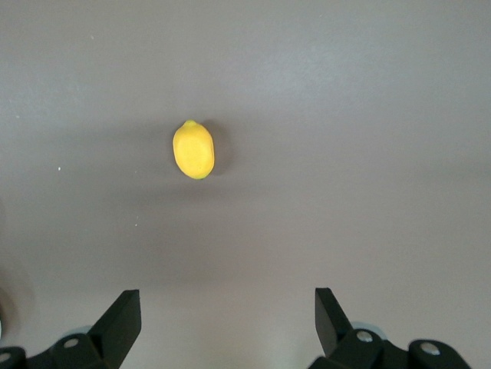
Query: I need the width of the lemon.
A: 6 centimetres
B: 9 centimetres
Result: A
Query: Report the depth value at the lemon.
A: 24 centimetres
B: 44 centimetres
Result: B
Query: What's the physical length of the lemon?
A: 18 centimetres
B: 9 centimetres
Result: B
